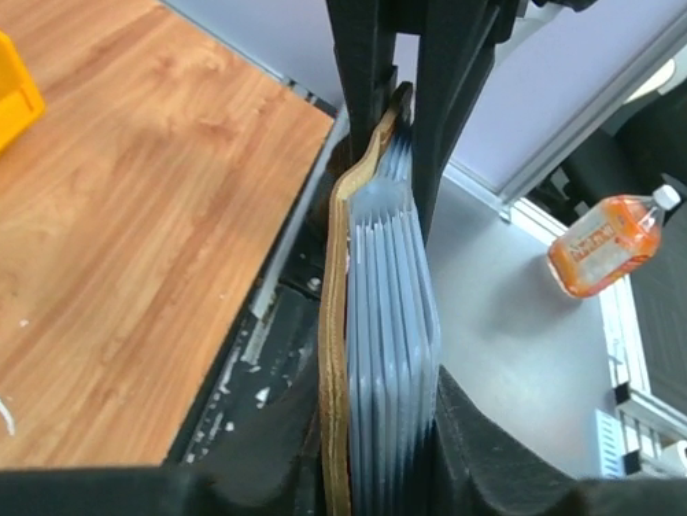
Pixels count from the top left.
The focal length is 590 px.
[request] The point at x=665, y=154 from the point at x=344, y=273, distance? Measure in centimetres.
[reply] 270 centimeters
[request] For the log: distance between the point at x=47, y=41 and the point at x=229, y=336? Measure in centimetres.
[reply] 37 centimeters
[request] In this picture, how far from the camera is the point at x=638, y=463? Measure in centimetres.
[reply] 69 centimeters
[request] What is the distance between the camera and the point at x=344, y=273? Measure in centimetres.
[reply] 11 centimeters
